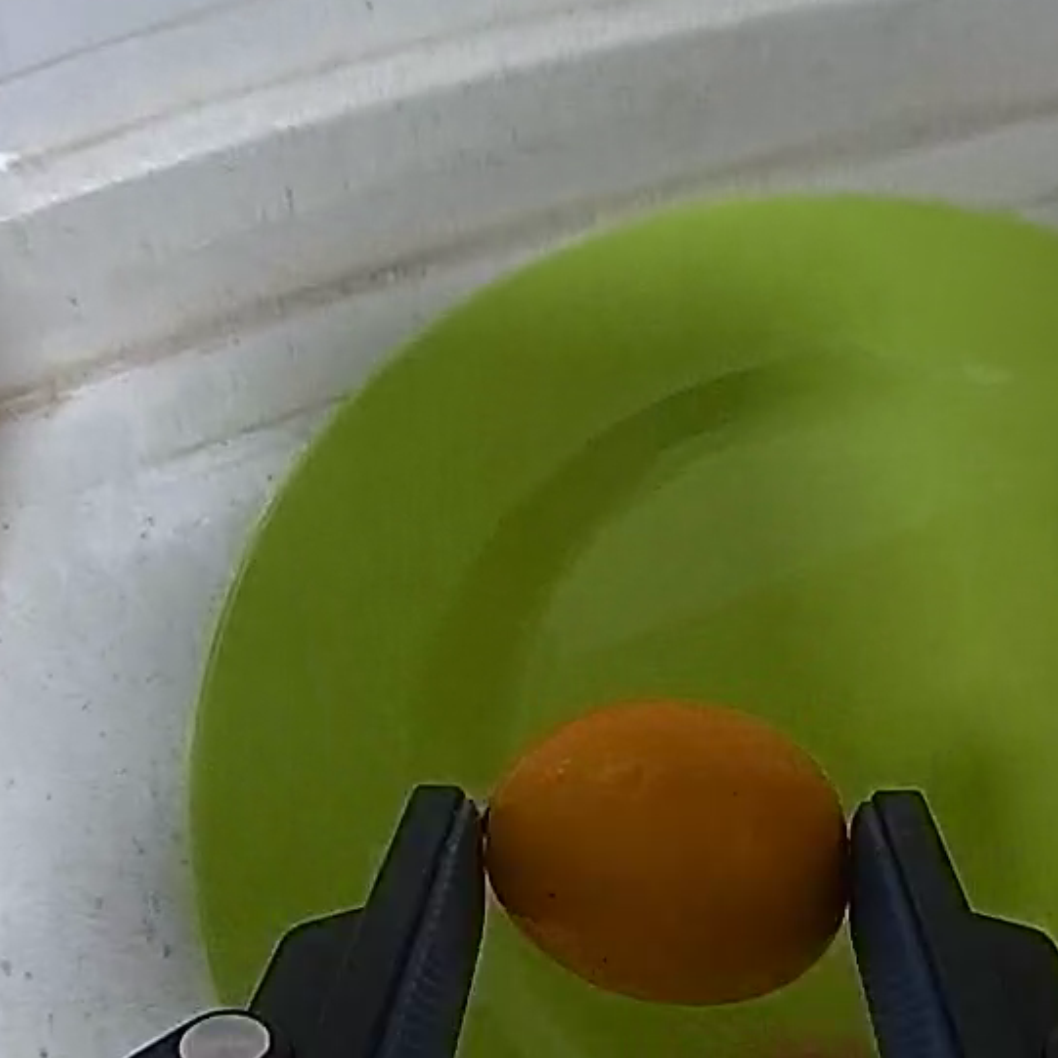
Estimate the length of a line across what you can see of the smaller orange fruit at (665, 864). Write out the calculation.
Real size: about 3.0 cm
Edges: (665, 703), (665, 1002)
Size in the image = 1002 - 703 = 299 px
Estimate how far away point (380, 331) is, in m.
0.23
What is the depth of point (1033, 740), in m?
0.18
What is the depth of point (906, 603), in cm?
19.7
